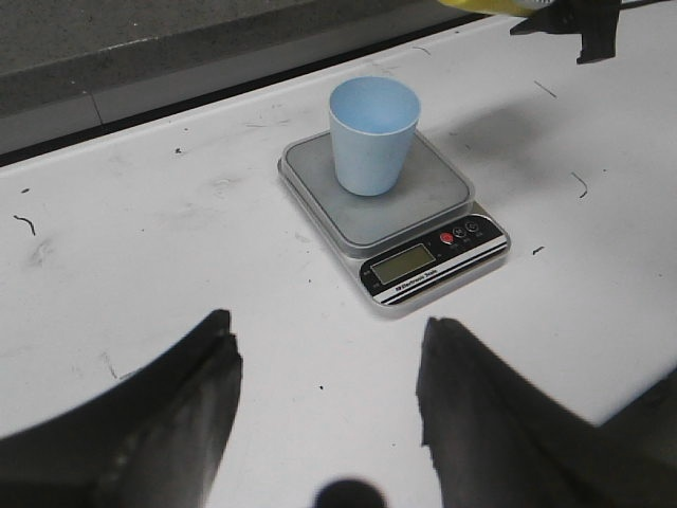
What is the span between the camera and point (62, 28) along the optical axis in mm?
516

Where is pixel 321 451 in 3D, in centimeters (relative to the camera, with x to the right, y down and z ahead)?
(-1.3, 15.3, 36.2)

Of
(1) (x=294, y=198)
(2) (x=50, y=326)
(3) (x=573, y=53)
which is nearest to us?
(2) (x=50, y=326)

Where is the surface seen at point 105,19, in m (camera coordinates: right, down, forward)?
(-0.237, -0.213, 0.529)

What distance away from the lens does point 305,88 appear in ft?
2.073

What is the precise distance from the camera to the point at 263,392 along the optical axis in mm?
387

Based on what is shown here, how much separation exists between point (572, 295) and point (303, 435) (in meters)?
0.259

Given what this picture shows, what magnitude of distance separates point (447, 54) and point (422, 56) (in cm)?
3.5

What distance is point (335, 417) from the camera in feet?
1.236

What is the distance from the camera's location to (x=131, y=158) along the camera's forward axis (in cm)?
54.0

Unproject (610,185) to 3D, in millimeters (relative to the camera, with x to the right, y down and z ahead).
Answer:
(282, -47, 544)

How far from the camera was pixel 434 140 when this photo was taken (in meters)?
0.581

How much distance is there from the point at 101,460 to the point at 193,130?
1.785ft

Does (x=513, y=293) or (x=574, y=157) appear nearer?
(x=513, y=293)

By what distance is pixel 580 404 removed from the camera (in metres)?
0.390

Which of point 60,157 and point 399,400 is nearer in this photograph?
point 399,400

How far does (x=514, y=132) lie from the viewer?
593 millimetres

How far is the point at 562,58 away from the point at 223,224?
0.508m

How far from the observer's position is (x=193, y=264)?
0.459 metres

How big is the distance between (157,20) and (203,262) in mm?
261

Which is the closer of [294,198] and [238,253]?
[238,253]

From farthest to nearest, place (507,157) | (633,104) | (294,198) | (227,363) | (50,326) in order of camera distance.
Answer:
(633,104)
(507,157)
(294,198)
(50,326)
(227,363)

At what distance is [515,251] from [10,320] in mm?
434
